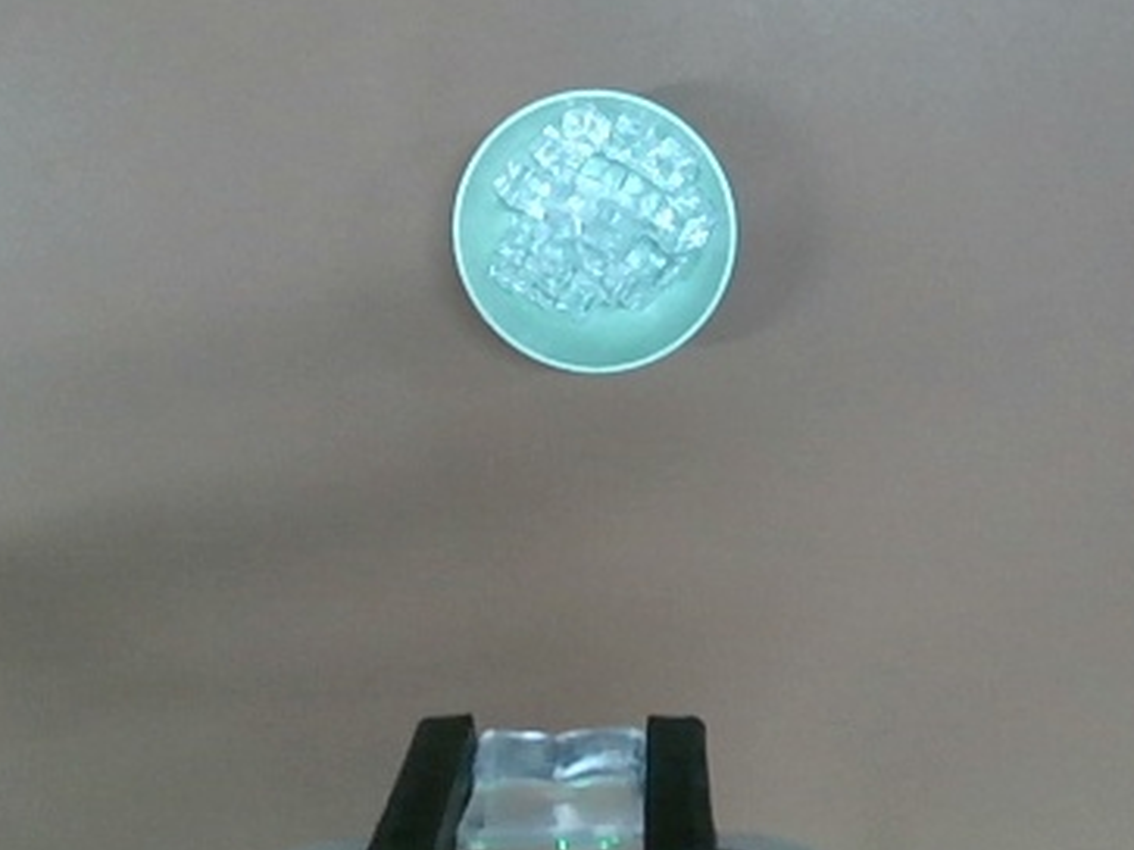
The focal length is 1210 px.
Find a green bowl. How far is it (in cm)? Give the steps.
Position in the image: (613, 339)
Edge pixels: (595, 89), (595, 373)
Apparent size = 373 - 89 = 284 px
Real size: about 13.8 cm
Distance from the camera = focal length * real size / apparent size = 1210 * 13.8 / 284 = 58.8 cm
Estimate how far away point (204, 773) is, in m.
0.710
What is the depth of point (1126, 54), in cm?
59.0
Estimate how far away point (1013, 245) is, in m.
0.613
